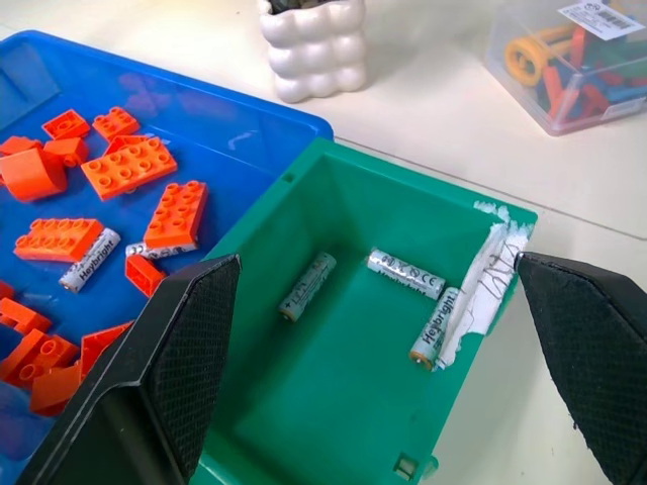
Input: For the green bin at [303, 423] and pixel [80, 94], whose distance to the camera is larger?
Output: Pixel [80, 94].
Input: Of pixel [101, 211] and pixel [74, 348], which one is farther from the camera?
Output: Pixel [101, 211].
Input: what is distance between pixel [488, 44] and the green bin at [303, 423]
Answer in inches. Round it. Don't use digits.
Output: Fourteen inches.
